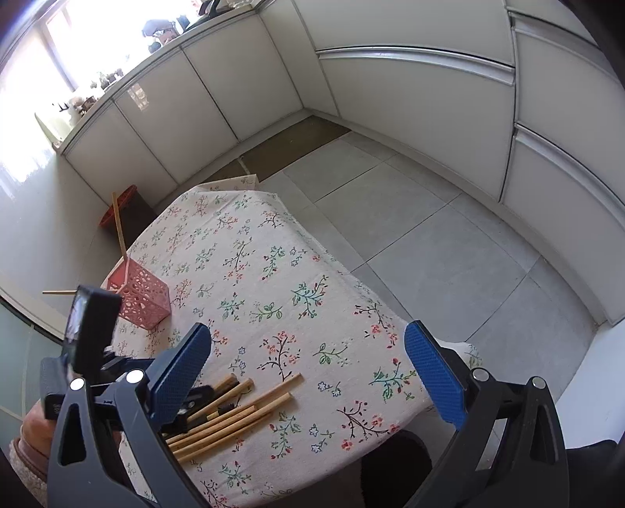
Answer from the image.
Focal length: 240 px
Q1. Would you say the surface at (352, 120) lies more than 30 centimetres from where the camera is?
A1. Yep.

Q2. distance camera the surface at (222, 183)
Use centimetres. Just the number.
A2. 59.9

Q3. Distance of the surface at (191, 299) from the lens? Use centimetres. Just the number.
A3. 34.3

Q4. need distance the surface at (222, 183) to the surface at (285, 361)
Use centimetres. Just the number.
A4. 52.0

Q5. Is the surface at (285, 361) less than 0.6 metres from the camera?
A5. Yep.

